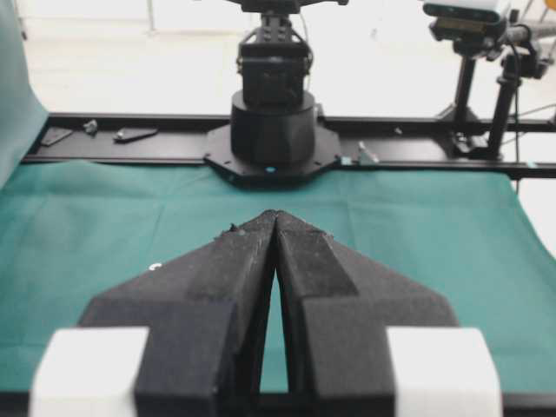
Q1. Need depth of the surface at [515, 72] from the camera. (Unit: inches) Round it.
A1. 30 inches

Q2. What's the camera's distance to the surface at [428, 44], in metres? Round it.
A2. 3.31 metres

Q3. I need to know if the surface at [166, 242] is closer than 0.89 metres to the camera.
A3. yes

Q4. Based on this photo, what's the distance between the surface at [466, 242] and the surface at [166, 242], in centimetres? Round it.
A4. 32 centimetres

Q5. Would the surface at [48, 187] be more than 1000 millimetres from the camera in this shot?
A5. no

